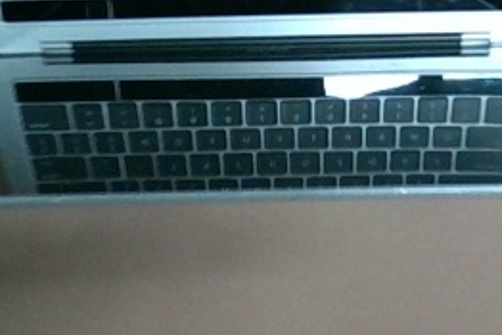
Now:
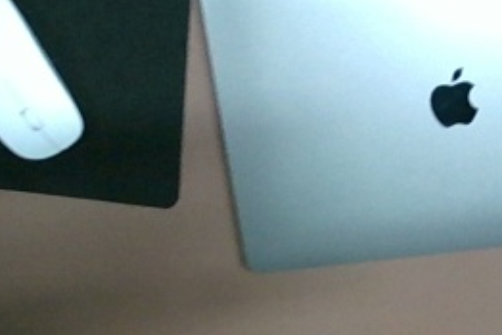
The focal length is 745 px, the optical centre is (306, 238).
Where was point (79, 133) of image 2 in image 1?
out of view
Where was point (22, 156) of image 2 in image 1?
out of view
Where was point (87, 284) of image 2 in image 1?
out of view
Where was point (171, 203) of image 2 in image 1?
out of view
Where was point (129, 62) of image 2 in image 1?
out of view
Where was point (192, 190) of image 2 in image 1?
out of view
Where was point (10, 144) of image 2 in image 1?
out of view
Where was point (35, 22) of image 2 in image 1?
out of view
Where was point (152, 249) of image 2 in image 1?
out of view
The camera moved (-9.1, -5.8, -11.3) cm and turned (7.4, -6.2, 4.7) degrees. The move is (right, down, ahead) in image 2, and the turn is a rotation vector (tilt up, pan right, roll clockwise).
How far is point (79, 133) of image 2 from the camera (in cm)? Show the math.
In image 1: out of view, so can't triangulate
Depth ≈ 49.5 cm
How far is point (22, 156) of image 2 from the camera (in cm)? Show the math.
In image 1: out of view, so can't triangulate
Depth ≈ 49.6 cm
